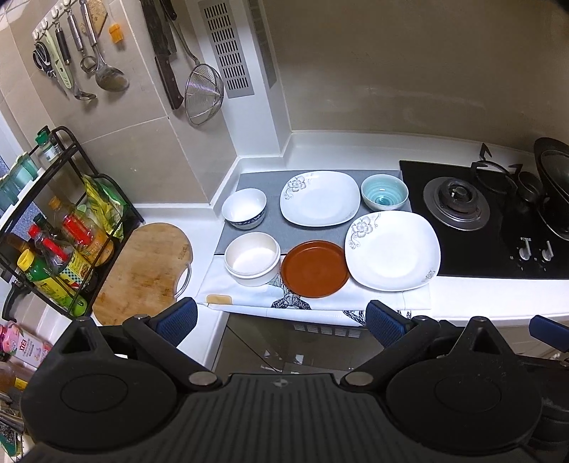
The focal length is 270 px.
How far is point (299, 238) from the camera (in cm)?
61.8
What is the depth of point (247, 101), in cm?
66.4
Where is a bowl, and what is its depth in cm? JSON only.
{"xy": [384, 192], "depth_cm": 64.4}
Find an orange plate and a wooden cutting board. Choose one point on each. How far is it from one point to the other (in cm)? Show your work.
Orange plate: at (315, 269), depth ~ 53.8 cm
Wooden cutting board: at (141, 282), depth ~ 59.5 cm
Offset in the image plane ~ 41.3 cm
Depth offset = 59.5 - 53.8 = 5.7 cm
Total distance = sqrt(offset in the image plane**2 + depth offset**2) = sqrt(41.3**2 + 5.7**2) = 41.7 cm
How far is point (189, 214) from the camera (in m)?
0.725
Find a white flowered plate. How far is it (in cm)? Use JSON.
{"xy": [392, 249], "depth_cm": 53.5}
